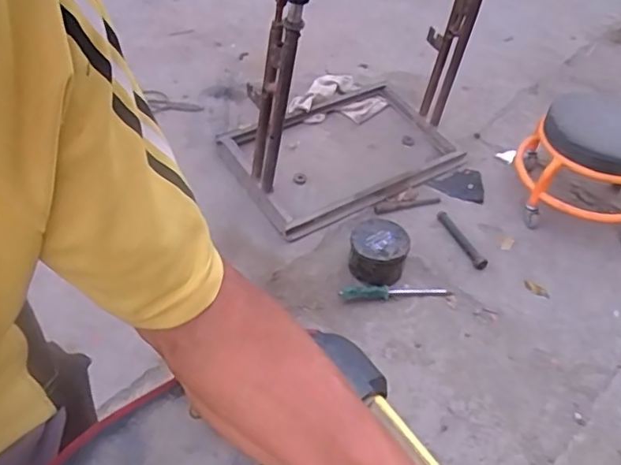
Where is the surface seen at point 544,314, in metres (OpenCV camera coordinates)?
(0.483, 0.171, 1.218)

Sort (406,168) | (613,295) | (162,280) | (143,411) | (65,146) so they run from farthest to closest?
(406,168), (613,295), (143,411), (162,280), (65,146)

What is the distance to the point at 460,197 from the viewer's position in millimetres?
1415

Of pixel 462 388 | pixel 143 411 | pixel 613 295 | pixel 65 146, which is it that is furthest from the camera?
pixel 613 295

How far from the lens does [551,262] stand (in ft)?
4.25

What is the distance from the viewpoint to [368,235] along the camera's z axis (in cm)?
122.0

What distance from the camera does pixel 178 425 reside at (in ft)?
1.35

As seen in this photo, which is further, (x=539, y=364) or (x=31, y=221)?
(x=539, y=364)

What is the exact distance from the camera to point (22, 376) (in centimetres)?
45.7

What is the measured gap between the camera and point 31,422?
1.478 feet

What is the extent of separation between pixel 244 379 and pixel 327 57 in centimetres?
148.4

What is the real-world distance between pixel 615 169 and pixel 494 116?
0.48 m

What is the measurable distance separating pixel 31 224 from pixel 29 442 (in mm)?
242

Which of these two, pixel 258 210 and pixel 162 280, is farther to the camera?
pixel 258 210

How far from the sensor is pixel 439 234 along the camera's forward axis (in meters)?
1.34

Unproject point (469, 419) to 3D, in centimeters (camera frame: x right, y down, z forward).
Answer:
(28.8, 34.0, 106.5)

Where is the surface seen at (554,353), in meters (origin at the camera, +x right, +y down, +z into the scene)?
(0.478, 0.237, 1.153)

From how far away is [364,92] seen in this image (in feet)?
5.13

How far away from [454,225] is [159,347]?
3.366 ft

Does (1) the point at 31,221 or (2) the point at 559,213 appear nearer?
(1) the point at 31,221

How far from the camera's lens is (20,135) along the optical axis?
26.2 centimetres

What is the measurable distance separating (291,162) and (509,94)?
68.9 cm

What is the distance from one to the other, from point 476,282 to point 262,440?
0.97 metres
